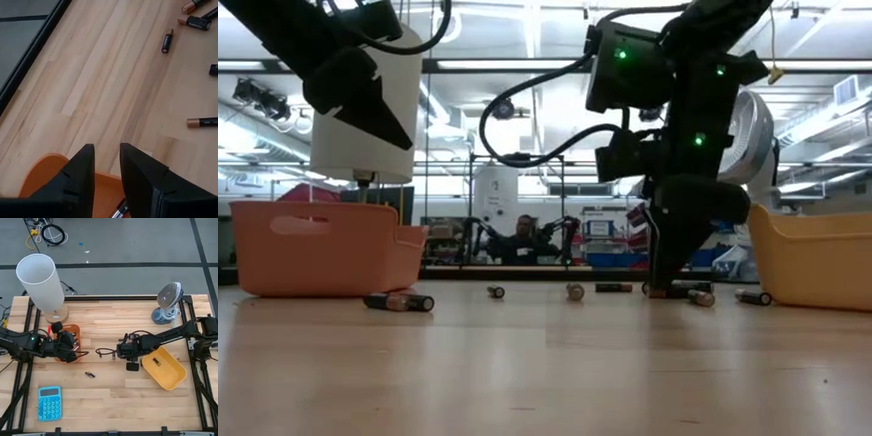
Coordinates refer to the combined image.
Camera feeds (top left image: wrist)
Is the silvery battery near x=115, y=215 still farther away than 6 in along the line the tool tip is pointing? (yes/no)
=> No.
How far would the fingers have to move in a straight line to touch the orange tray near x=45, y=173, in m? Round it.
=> Around 0.13 m.
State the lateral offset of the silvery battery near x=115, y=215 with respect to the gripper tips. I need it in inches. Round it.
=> Right by 1 in.
